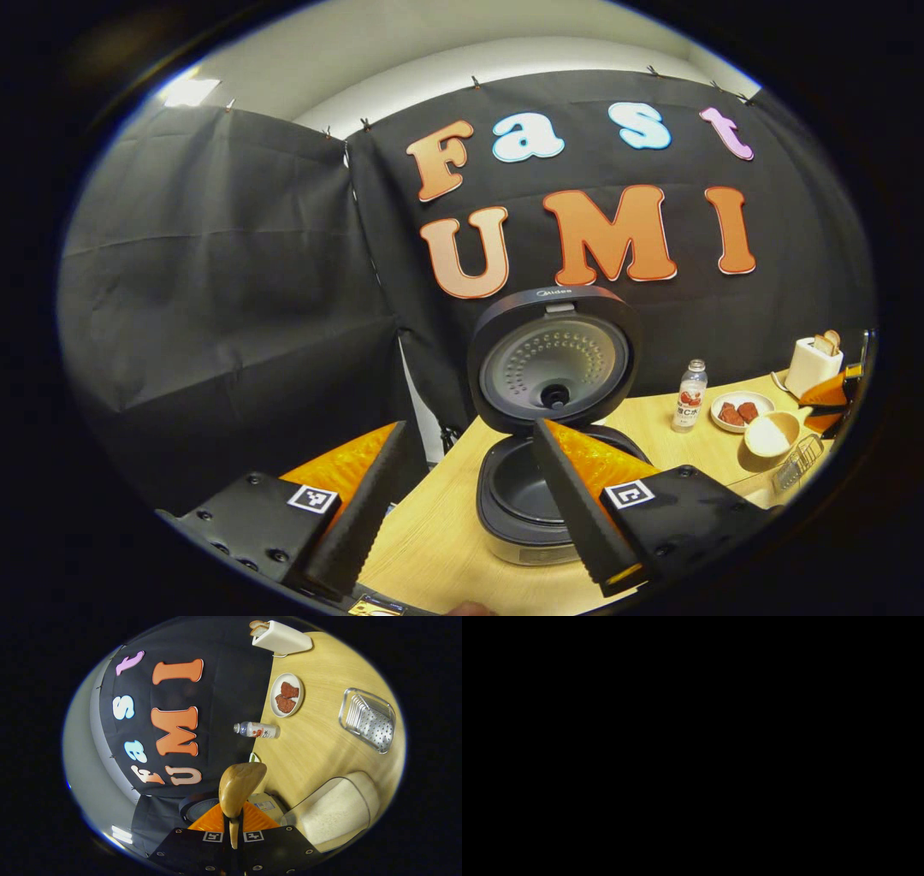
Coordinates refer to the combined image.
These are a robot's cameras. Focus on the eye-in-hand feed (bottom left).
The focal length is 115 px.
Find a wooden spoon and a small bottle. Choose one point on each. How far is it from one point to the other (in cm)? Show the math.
Wooden spoon: pixel (238, 786), depth ≈ 9.0 cm
Small bottle: pixel (257, 730), depth ≈ 42.3 cm
Offset across the image ≈ 14.3 cm
Depth offset = 42.3 − 9.0 = 33.3 cm
Straight-line distance = √(offset across the image² + depth offset²) = √(14.3² + 33.3²) = 36.2 cm
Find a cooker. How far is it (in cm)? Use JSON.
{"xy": [202, 807], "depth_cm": 36.7}
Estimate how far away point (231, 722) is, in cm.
66.7
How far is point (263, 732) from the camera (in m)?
0.427
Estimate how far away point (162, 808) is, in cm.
93.6
